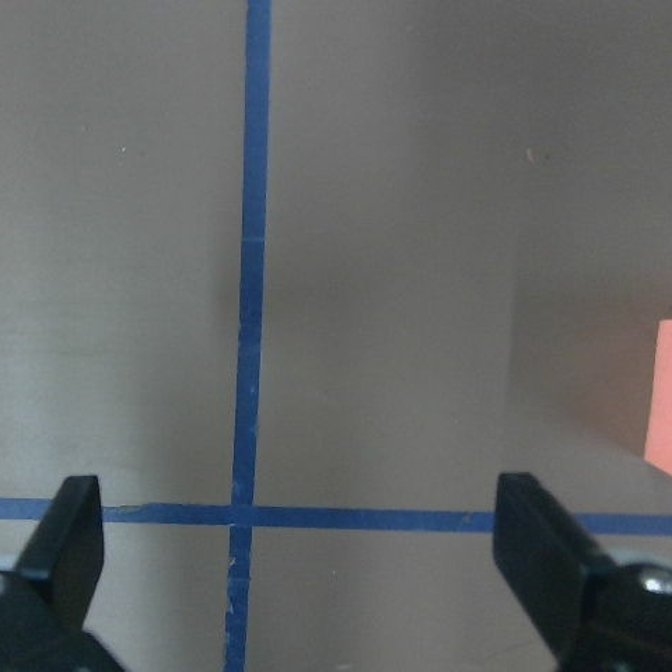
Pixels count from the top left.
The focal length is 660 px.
Straight-line range from the fingertips to the orange block at pixel (665, 441): 20.6 centimeters.
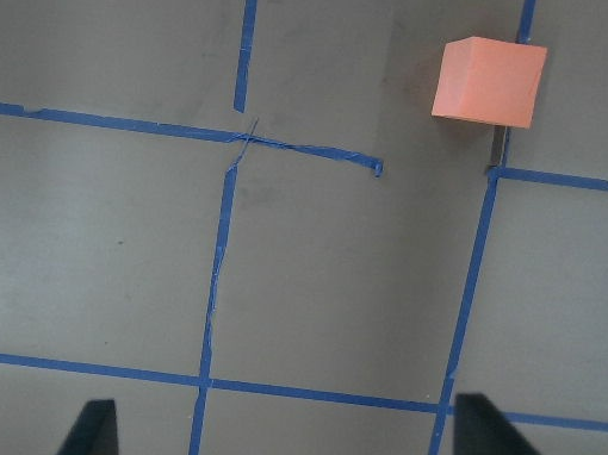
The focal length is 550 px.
Straight-line range from the fingertips to the orange block at pixel (489, 76): 36.0 centimeters.
